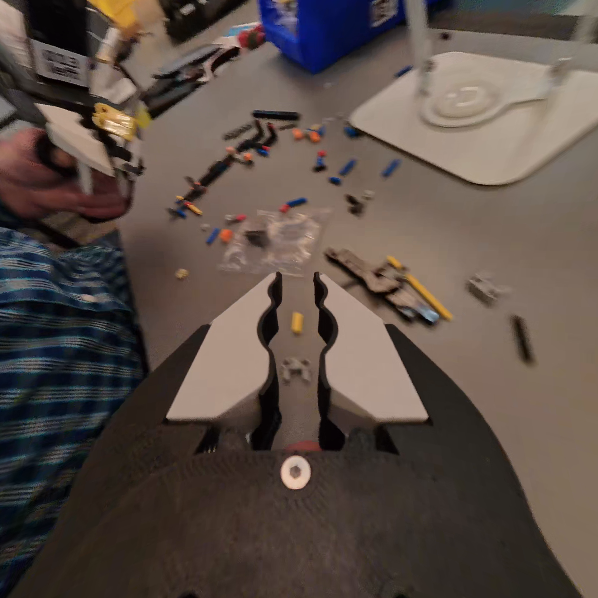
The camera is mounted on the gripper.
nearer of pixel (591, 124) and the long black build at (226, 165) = pixel (591, 124)
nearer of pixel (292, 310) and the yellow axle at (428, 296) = the yellow axle at (428, 296)
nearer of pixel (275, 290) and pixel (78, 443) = pixel (275, 290)
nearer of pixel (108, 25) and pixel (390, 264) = pixel (390, 264)
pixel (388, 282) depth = 203 mm
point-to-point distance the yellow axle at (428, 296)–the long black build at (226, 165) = 344 mm
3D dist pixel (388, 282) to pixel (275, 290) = 117 mm
